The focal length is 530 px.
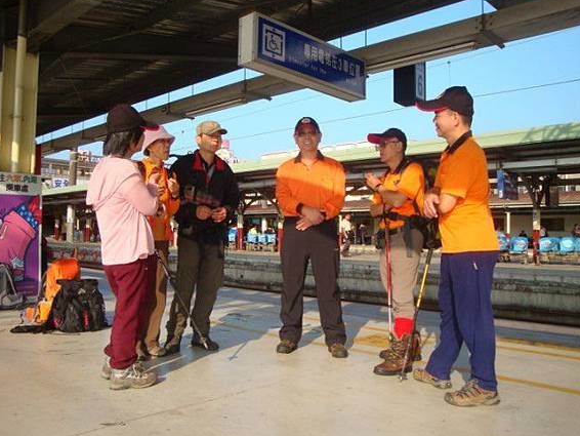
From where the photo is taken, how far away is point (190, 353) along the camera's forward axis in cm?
430

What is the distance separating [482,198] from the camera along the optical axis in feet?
10.5

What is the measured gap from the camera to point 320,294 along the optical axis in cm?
436

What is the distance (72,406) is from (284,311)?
1899 millimetres

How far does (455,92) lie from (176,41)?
6691 millimetres

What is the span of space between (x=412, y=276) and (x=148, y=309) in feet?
6.59

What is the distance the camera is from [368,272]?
9.91 m

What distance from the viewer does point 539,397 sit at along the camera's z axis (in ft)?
10.8

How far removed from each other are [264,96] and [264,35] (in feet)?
11.1

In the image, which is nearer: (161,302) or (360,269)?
(161,302)

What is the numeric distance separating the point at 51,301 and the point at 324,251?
2.72m

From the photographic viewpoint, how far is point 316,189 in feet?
14.3

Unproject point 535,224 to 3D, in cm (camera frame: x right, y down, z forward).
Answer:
(1036, 26, 2246)

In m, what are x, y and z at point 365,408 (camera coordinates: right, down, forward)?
(0.43, 1.08, 3.01)

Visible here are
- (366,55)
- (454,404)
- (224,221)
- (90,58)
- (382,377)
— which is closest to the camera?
(454,404)

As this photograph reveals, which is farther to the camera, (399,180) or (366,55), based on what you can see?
(366,55)

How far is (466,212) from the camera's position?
3.20 m

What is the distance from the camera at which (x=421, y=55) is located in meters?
7.43

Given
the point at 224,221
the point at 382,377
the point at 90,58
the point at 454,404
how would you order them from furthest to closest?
1. the point at 90,58
2. the point at 224,221
3. the point at 382,377
4. the point at 454,404

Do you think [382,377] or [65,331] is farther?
[65,331]

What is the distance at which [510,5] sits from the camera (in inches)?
260

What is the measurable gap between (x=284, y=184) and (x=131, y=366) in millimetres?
1921

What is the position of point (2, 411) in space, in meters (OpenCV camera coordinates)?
(-1.56, 1.05, 2.85)
